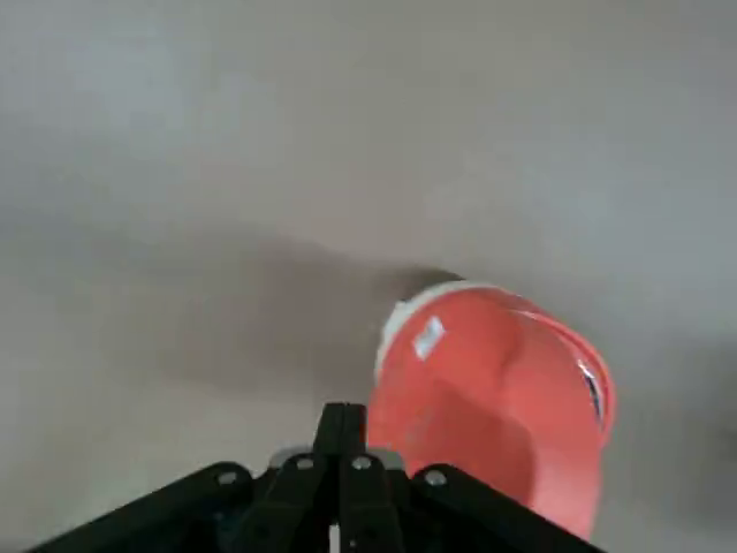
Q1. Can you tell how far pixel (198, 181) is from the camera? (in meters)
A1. 0.442m

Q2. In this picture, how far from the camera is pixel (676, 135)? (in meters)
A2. 0.460m

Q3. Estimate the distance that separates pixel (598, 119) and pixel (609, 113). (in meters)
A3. 0.013m

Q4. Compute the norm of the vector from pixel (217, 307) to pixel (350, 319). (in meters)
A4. 0.142m

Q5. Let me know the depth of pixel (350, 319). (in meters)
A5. 0.484m

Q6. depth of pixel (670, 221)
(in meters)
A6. 0.480m

